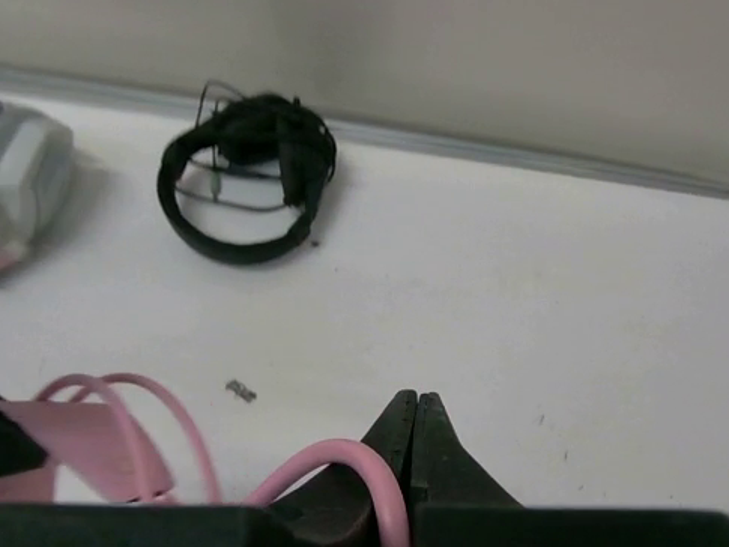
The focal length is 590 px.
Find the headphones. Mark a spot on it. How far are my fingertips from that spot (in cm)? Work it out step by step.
Where the fingertips would meet: pixel (416, 405), depth ≈ 14.9 cm
Headphones: pixel (257, 129), depth ≈ 58.1 cm
Ahead = object depth − fingertip depth = 58.1 − 14.9 = 43.2 cm
Right of the fingertips ≈ -17.5 cm
Down from the fingertips ≈ -21.6 cm
Distance = √(ahead² + right² + down²) = √(43.2² + (-17.5)² + (-21.6)²) = 51.4 cm
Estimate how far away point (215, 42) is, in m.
0.634
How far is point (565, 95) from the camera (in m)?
0.625
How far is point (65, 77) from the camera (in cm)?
69.6
